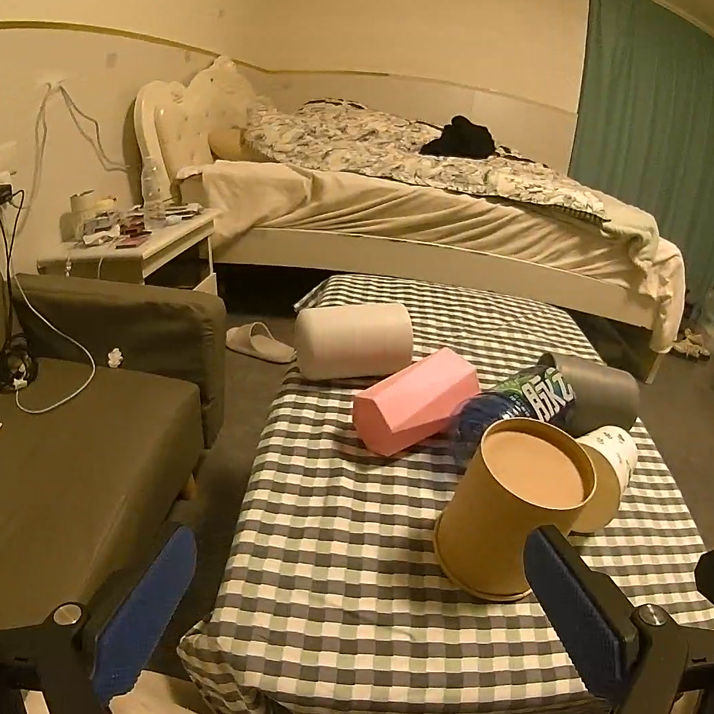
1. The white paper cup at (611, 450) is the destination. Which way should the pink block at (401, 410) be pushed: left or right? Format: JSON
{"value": "right"}
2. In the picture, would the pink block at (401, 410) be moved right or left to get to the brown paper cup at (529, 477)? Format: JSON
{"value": "right"}
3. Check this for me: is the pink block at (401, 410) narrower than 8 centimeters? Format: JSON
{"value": true}
